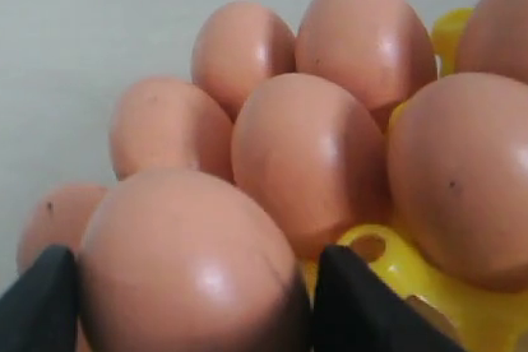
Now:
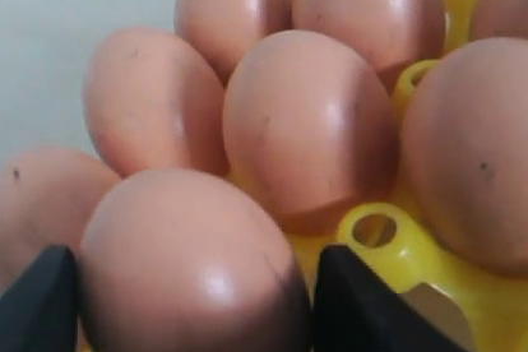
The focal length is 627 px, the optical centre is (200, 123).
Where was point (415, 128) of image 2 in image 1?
[396, 154]
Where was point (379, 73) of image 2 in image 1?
[371, 110]
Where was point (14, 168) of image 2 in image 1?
[48, 202]
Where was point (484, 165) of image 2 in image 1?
[452, 183]
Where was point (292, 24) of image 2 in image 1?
[295, 70]
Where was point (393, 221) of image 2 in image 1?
[383, 239]
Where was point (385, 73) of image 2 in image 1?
[378, 110]
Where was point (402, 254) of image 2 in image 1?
[391, 269]
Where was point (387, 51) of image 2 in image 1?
[379, 91]
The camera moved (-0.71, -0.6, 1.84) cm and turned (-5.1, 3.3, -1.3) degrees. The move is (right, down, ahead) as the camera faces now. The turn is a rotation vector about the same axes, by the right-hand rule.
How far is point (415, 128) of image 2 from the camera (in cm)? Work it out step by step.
Same point in image 1: (396, 154)
Lens distortion: small
Corrected for the turn = (396, 154) rotated by (5.1, -3.3, 1.3) degrees = (357, 102)
Disparity in x = 357 - 415 = -58 px
Pixels from centre = 357 - 200 = 157 px
Depth = (focal length * move right - pixels from centre * move ahead) / disparity = (627 * (-0.71) - 157 * 1.84) / (-58) = (-445.17 - 288.88) / (-58) = -734.05 / (-58) = 12.7 cm
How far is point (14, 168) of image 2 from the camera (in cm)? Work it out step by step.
Same point in image 1: (48, 202)
Lens distortion: small
Corrected for the turn = (48, 202) rotated by (5.1, -3.3, 1.3) degrees = (9, 143)
Disparity in y = 143 - 168 = -25 px
Pixels from centre = 143 - 123 = 20 px
Depth = (focal length * move down - pixels from centre * move ahead) / disparity = (627 * (-0.6) - 20 * 1.84) / (-25) = (-376.2 - 36.8) / (-25) = -413 / (-25) = 16.5 cm
